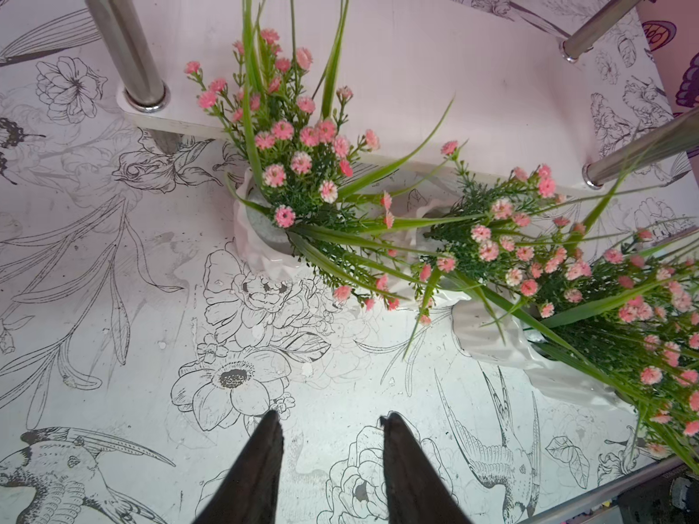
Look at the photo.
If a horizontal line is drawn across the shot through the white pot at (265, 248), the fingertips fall below it.
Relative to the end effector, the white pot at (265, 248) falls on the left.
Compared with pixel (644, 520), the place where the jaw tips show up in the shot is higher.
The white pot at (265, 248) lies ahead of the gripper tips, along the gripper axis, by 127 mm.
